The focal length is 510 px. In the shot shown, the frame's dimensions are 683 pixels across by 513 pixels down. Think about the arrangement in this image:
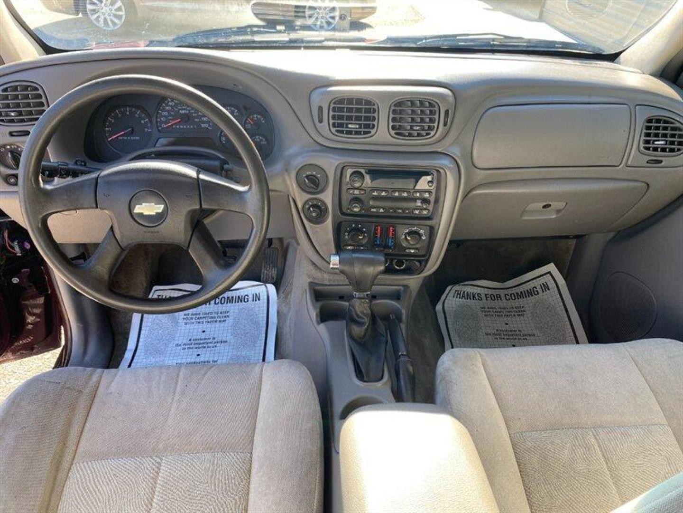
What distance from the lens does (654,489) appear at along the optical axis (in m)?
0.51

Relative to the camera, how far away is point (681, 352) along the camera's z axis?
1.16 m

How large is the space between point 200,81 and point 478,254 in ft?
4.06

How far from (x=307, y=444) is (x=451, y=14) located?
116cm

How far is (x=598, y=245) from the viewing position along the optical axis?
1.81 meters

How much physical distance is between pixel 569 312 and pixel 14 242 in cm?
188

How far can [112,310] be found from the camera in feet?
5.87

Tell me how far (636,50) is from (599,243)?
0.65 m

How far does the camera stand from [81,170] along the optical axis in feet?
3.67

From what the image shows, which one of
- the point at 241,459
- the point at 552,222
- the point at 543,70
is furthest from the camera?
the point at 552,222

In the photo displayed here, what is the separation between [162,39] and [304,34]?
37 centimetres

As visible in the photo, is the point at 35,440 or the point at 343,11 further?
the point at 343,11

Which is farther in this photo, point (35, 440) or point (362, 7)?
point (362, 7)

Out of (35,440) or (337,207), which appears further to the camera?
(337,207)

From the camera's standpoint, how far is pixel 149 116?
4.24ft

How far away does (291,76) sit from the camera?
1177 millimetres

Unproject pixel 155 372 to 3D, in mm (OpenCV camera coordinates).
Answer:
(-411, 255, 1132)

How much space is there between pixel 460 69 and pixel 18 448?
1213 mm

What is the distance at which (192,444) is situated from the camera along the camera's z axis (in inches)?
37.8

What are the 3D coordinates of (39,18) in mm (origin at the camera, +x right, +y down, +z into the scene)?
(-791, -621, 1342)

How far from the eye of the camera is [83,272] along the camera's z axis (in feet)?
3.36

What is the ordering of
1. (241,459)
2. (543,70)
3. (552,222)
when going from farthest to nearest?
1. (552,222)
2. (543,70)
3. (241,459)

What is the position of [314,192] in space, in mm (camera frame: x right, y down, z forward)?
(-67, -160, 1277)
